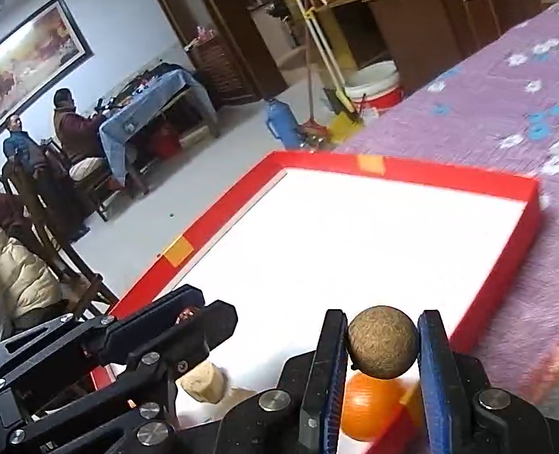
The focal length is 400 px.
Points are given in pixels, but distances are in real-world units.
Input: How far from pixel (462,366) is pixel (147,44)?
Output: 516.9 cm
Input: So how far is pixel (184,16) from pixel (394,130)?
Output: 476.9 cm
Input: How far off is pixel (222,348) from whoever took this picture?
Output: 26.2 cm
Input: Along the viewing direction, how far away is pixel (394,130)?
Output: 38.7 cm
